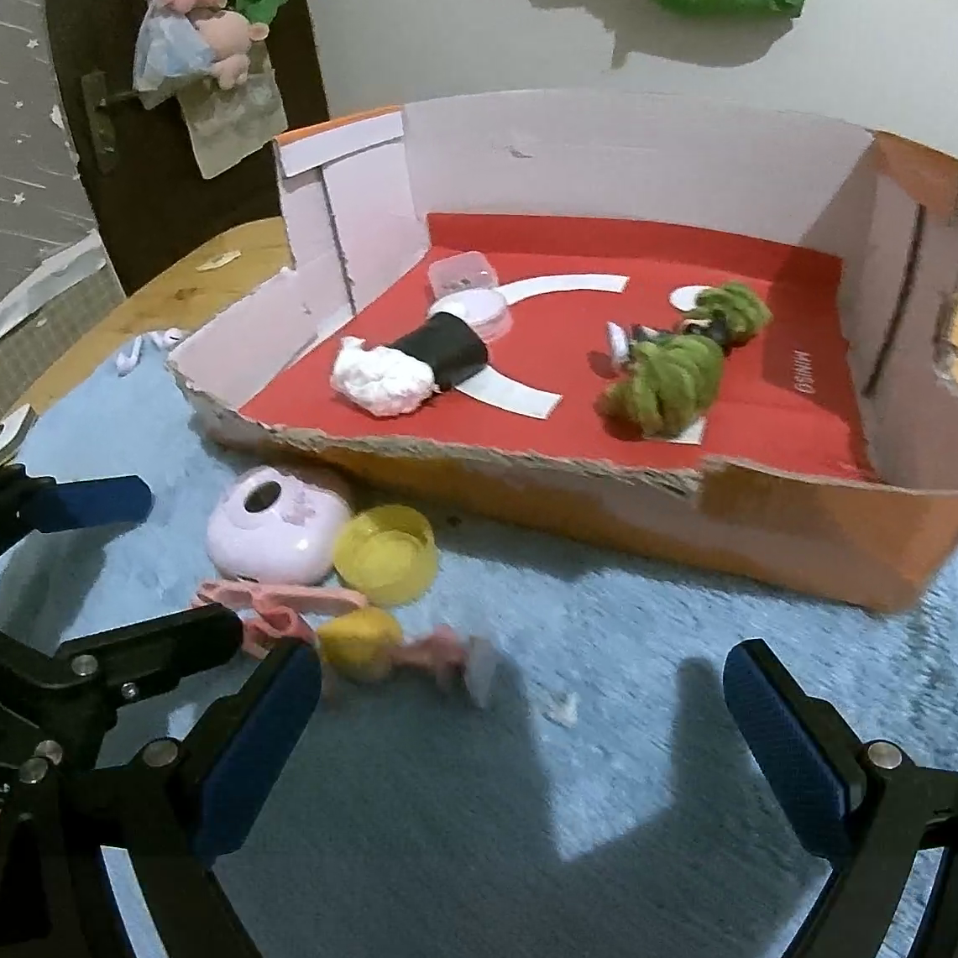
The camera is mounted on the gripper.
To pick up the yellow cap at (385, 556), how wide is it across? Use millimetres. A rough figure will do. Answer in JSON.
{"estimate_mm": 30}
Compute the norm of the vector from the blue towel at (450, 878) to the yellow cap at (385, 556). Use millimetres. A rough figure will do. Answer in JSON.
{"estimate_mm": 89}
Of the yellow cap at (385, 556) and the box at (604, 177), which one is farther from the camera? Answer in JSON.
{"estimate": "box"}
